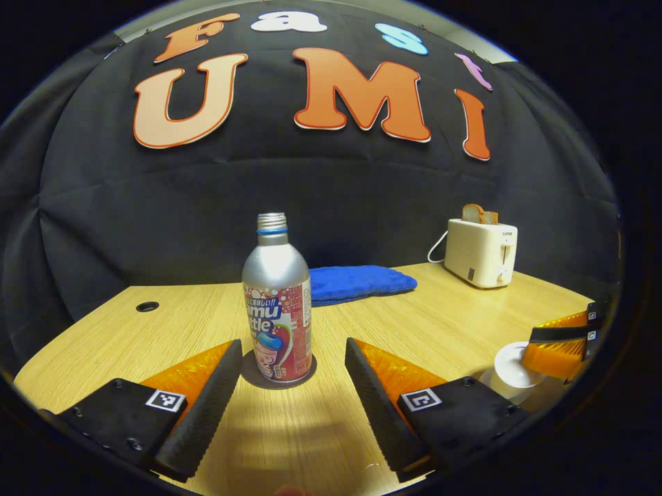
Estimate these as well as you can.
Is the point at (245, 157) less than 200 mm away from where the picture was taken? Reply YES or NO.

NO.

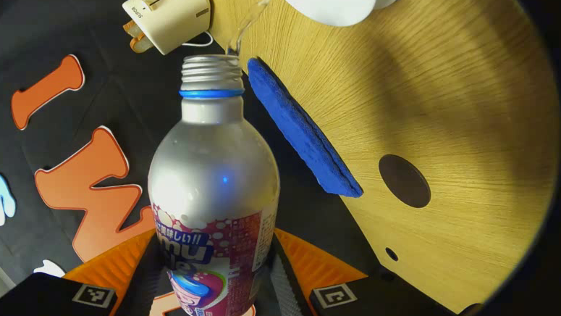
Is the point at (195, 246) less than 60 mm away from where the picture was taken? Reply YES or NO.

NO.

